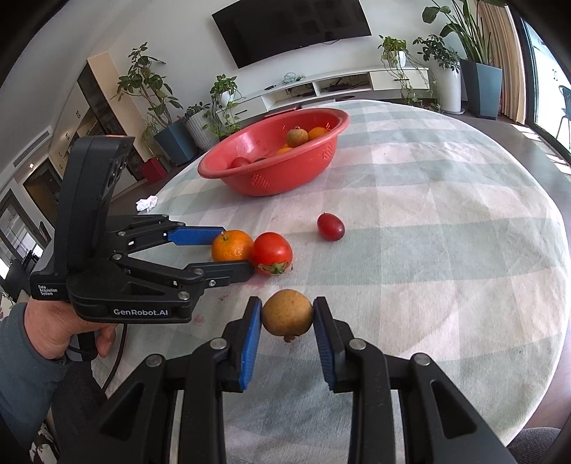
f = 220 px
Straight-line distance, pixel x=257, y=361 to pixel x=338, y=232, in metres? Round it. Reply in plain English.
In the real scene, pixel x=257, y=361 and pixel x=338, y=232 are separated by 0.11 metres, point to point.

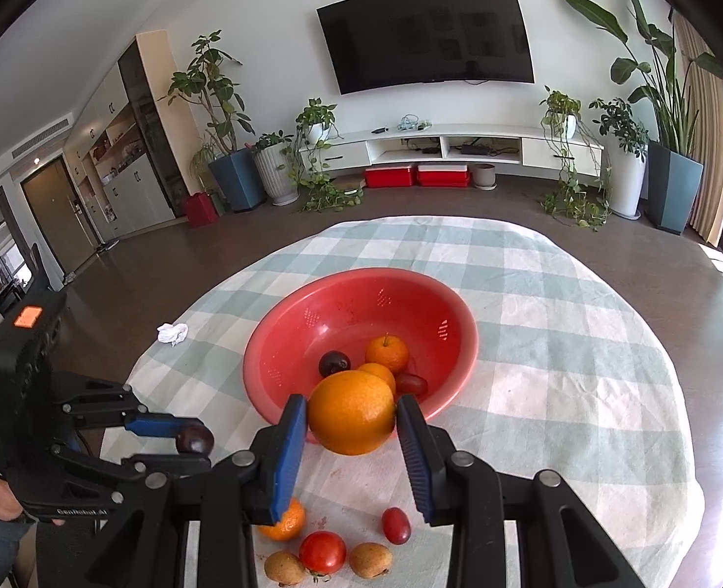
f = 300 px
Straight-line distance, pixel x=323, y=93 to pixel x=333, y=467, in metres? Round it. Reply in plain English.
In the real scene, pixel x=323, y=93 and pixel x=333, y=467 are separated by 2.41 metres, point to point.

